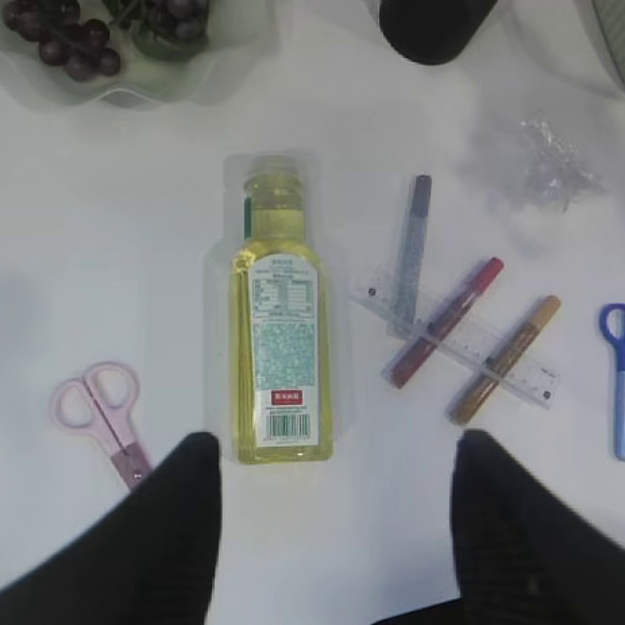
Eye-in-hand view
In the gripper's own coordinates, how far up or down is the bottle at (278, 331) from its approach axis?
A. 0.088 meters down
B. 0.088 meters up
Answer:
A.
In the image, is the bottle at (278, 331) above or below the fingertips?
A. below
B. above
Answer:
B.
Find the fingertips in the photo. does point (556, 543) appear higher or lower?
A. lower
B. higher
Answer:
A.
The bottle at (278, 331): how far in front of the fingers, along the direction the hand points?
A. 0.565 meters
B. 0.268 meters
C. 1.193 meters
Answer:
B.
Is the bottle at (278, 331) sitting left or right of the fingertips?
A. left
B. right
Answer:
A.
